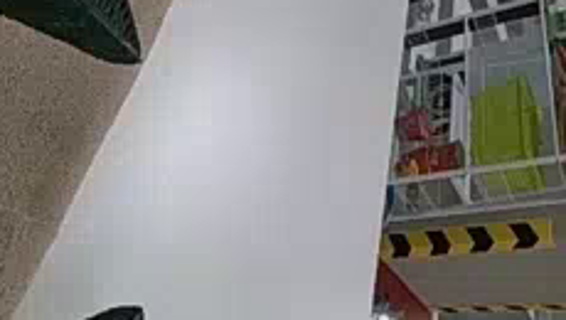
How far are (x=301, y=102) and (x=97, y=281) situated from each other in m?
0.284

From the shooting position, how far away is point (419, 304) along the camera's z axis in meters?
2.890

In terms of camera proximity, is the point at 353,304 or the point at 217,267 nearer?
the point at 217,267

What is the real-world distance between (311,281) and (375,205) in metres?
0.174

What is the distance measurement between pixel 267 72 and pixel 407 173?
1.387 meters

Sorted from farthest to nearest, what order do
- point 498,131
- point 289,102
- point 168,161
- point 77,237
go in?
1. point 498,131
2. point 289,102
3. point 168,161
4. point 77,237

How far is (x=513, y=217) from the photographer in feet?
7.017

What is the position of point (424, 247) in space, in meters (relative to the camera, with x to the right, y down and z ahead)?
(0.651, 0.402, 2.381)

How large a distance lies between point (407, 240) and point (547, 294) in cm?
80.3

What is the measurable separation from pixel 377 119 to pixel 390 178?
1220 mm

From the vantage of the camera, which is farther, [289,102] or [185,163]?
[289,102]

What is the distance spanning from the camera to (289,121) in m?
0.511

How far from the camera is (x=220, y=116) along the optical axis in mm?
429

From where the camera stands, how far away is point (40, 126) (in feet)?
0.928

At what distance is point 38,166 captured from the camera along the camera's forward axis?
277 mm

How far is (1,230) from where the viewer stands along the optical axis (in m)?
0.255

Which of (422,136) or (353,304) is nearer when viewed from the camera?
(353,304)

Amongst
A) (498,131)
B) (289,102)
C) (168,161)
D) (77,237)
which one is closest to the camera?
(77,237)

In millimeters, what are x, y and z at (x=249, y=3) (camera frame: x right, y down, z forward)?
(-28, -140, 495)

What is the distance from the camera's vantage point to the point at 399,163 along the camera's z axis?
6.023 feet

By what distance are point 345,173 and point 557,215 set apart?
1.833 m

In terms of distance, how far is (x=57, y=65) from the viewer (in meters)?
0.299

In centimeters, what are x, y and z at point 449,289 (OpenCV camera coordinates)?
(86.9, 67.7, 268.7)
